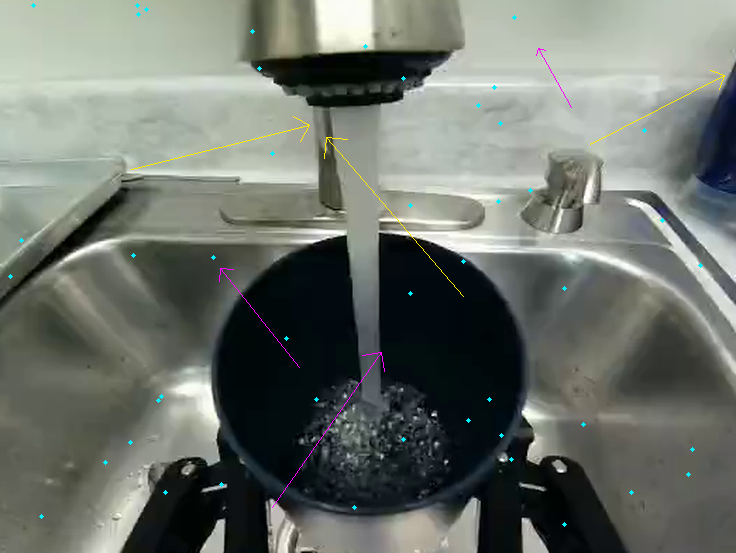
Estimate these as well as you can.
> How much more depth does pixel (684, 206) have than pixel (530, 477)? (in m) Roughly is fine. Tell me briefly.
Roughly 0.23 meters.
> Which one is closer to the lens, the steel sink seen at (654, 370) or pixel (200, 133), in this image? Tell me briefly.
The steel sink seen at (654, 370) sits closer.
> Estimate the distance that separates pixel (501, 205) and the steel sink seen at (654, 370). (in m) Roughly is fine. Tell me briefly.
approx 0.20 meters
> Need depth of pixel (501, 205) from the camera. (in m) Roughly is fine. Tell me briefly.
It's 0.35 meters away.
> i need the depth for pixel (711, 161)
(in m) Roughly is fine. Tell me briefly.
I'd estimate 0.30 meters.
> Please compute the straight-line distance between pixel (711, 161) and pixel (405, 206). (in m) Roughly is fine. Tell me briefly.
Straight line: 0.28 meters.
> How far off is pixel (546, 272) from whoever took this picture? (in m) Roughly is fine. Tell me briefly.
Pixel (546, 272) sits about 0.30 meters away.
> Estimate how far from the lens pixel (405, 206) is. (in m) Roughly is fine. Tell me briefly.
0.34 meters or so.
